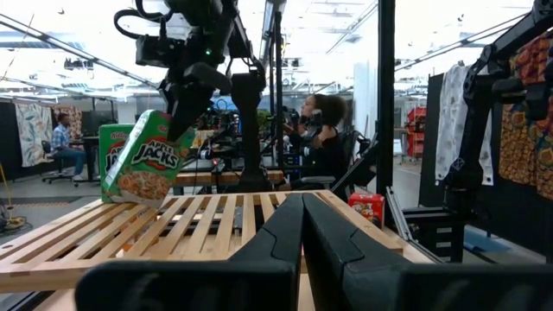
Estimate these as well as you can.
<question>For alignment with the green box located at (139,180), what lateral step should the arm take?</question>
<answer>left by 20.6 centimetres</answer>
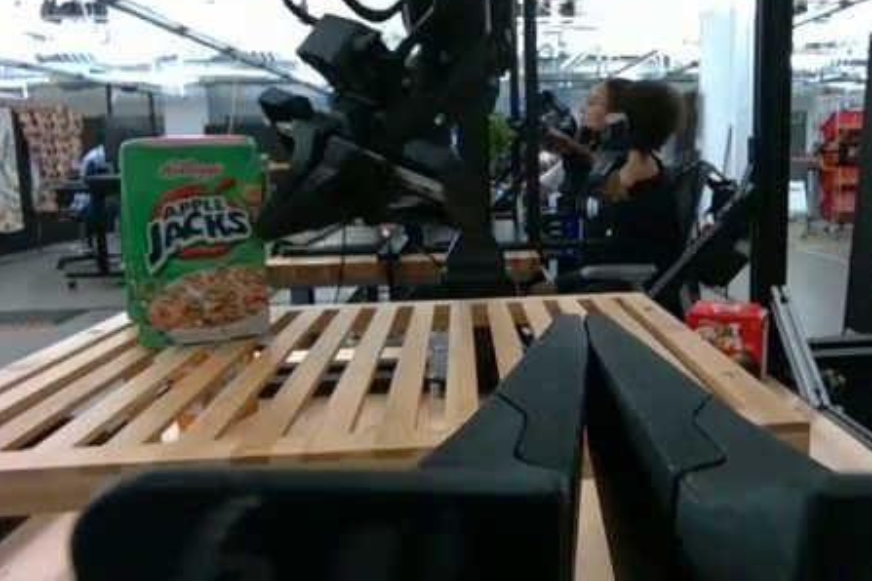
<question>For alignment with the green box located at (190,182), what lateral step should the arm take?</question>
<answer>left by 21.5 centimetres</answer>
